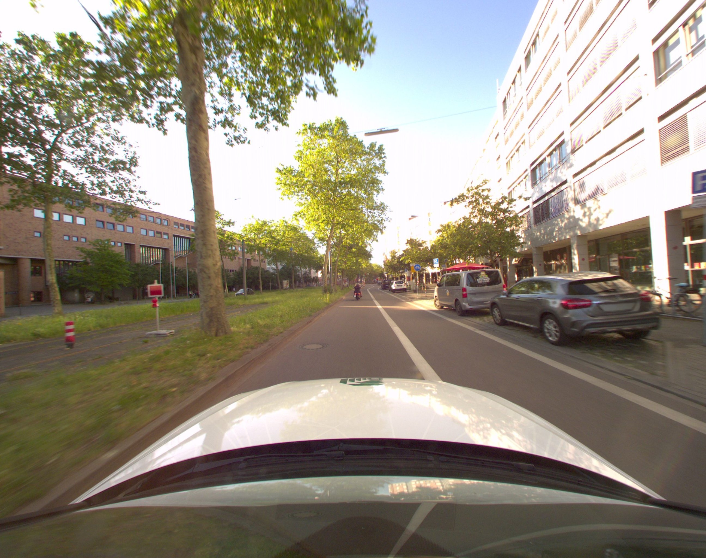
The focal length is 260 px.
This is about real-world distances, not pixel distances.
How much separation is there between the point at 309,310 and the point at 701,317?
12.6m

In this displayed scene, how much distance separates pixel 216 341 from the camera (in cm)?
609

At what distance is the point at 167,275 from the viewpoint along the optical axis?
2055 inches

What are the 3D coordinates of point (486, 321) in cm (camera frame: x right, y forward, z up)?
(468, 965, -157)

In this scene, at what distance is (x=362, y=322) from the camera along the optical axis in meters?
10.2

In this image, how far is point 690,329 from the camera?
6.14 meters

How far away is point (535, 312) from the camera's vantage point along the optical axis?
6269 millimetres

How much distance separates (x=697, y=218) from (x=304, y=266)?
66599mm

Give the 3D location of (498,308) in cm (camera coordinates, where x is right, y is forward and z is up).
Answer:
(447, 842, -99)

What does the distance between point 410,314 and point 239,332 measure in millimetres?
8027

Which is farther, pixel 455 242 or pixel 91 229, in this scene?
pixel 91 229

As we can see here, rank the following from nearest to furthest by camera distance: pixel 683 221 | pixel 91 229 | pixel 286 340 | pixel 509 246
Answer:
pixel 286 340 → pixel 683 221 → pixel 509 246 → pixel 91 229

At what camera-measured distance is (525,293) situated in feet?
22.9

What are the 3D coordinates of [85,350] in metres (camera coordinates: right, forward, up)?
(-7.99, 7.75, -2.12)

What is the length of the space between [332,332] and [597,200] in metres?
16.7

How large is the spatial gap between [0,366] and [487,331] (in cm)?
1251

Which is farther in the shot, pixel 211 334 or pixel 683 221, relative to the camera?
pixel 683 221

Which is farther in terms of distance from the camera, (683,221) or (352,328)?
(683,221)

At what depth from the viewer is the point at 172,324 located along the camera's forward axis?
42.4ft

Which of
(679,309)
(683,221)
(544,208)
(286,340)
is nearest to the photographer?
(286,340)

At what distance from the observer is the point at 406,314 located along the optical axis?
490 inches

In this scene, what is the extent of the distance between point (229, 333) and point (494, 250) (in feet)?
61.4

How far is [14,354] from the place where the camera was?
7.61 metres
